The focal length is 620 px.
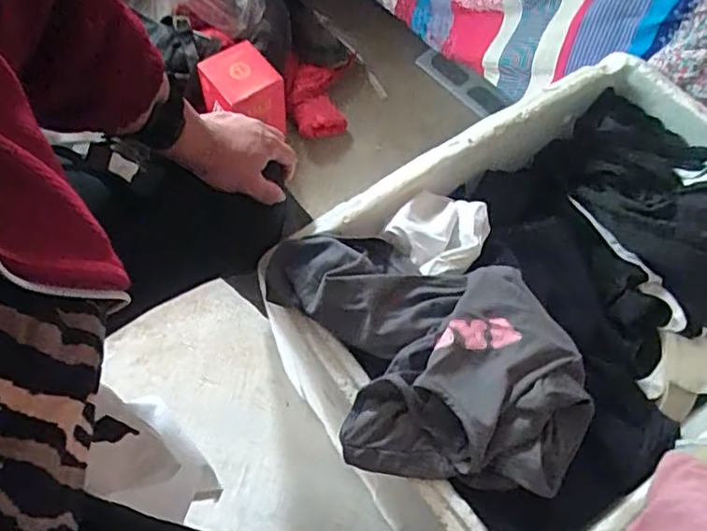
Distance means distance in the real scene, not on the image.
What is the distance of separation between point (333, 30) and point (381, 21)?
0.403 ft

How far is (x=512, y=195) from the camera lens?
884mm

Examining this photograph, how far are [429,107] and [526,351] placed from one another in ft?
3.211

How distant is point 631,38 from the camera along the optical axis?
94.4 cm

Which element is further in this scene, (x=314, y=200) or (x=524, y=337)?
(x=314, y=200)

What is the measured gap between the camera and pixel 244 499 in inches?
40.02

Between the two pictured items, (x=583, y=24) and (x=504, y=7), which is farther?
(x=504, y=7)

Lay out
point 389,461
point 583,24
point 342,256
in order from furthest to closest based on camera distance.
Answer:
point 583,24, point 342,256, point 389,461

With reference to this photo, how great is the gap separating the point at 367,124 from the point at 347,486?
82.3 cm

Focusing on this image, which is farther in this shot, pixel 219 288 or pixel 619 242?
pixel 219 288

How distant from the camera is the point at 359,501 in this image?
40.27 inches

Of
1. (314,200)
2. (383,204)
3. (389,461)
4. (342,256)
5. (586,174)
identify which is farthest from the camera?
(314,200)

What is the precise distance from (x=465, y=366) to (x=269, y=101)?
0.715 m

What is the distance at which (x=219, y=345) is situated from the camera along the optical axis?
116.1cm

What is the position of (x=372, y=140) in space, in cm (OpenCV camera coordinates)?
(4.4, -28.8, 143.3)

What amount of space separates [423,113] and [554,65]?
1.290 feet

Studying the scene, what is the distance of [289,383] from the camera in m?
1.106

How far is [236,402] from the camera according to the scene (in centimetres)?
111.9

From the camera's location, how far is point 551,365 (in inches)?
23.87

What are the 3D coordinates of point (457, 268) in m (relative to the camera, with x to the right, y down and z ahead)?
(0.120, 0.004, 0.713)

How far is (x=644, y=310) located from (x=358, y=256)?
372 mm

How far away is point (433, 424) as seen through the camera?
589mm

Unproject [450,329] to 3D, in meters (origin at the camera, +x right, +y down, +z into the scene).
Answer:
(0.096, 0.064, 0.620)
